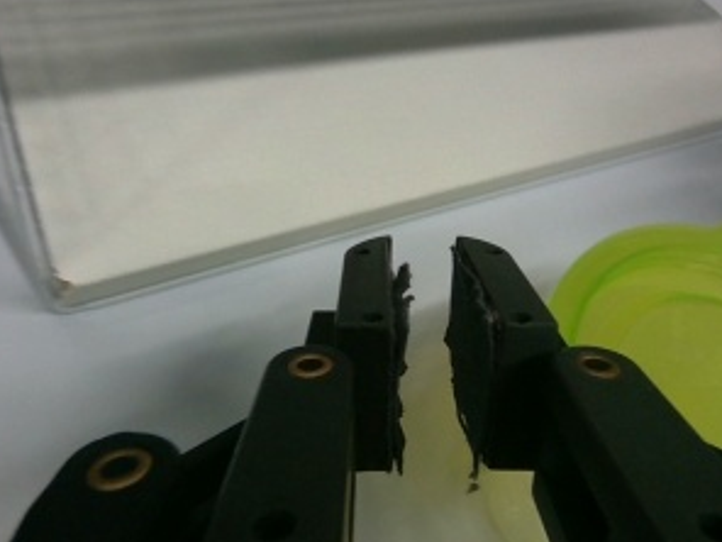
the spot at (406, 140)/the spot at (562, 45) closer to camera: spot at (406, 140)
Euclidean the spot at (406, 140)–the spot at (413, 184) (millimetres): 21
true distance the spot at (423, 509) to the spot at (562, 45) (millimetres): 230
the spot at (423, 509) observed depth (millimetres): 143
